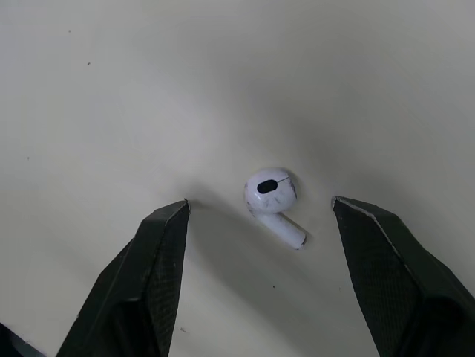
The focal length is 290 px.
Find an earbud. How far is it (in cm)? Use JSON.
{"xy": [269, 191], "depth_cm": 9.9}
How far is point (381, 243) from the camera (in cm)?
7.1
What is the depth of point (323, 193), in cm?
10.2
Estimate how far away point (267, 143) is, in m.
0.099
